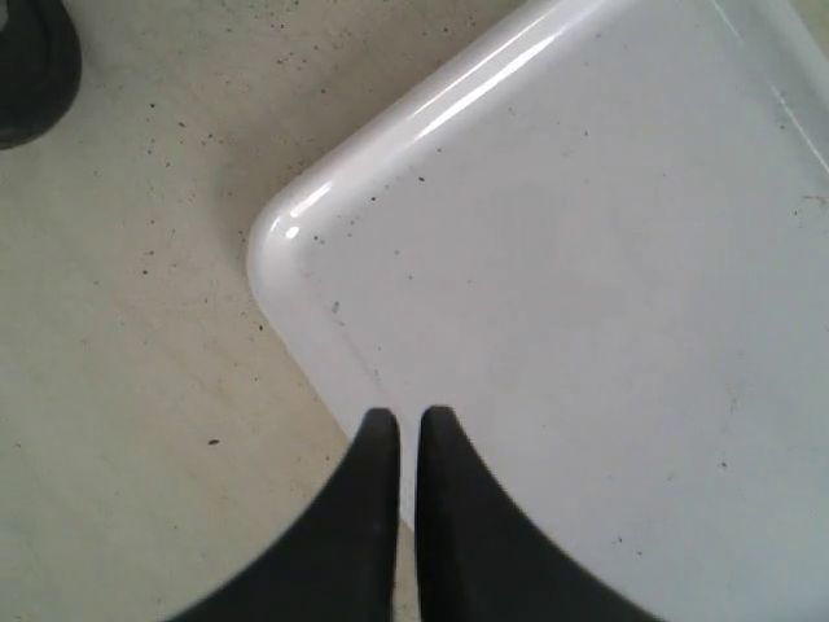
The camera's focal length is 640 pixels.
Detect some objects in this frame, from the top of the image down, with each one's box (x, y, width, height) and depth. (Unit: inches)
white plastic tray: [249, 0, 580, 622]; 8.7 in
black round object: [0, 0, 82, 149]; 9.1 in

